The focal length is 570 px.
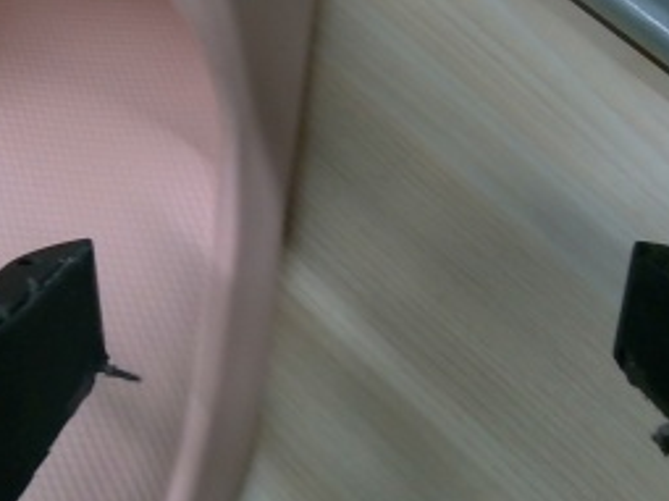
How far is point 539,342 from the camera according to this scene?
0.146 m

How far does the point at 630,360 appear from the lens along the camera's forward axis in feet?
0.286

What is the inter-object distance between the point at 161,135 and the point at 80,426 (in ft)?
0.258

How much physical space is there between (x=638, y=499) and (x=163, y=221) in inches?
5.35

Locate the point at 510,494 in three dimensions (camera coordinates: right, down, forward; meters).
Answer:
(0.042, 0.059, 0.141)

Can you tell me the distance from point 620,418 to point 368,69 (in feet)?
0.358

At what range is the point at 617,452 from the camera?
142mm

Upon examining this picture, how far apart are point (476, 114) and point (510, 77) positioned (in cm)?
1.4

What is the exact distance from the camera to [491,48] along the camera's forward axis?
0.155 m

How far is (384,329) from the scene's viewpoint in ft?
0.481

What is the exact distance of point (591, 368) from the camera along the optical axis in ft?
0.474

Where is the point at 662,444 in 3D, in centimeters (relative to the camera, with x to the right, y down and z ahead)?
(7.8, 4.6, 14.1)

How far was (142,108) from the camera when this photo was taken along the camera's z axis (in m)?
0.154

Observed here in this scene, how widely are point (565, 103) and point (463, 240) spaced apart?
0.046 metres

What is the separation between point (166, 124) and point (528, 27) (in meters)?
0.103

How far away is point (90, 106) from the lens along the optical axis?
0.508 ft

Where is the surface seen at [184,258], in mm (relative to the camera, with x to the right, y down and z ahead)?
(-39, 2, 149)

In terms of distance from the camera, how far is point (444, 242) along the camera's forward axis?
149 mm
